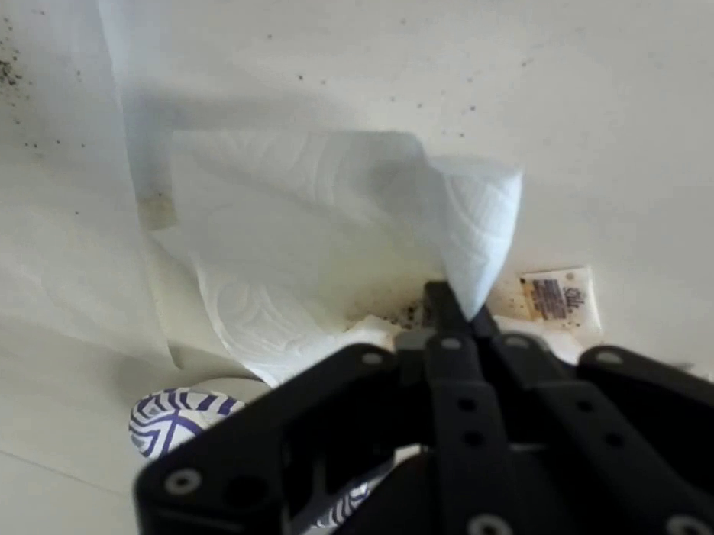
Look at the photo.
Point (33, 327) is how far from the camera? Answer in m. The camera sees point (33, 327) at a depth of 0.351 m.
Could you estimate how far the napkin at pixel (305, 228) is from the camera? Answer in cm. The range from the camera to the napkin at pixel (305, 228) is 18.4 cm.
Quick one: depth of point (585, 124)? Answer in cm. The camera sees point (585, 124) at a depth of 17.4 cm.
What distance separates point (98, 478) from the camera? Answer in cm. Measured from the camera, point (98, 478) is 53.9 cm away.
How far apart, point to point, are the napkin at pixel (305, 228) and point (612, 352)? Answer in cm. In the real scene, the napkin at pixel (305, 228) and point (612, 352) are separated by 9.9 cm, point to point.
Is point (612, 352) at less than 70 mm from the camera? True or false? False.
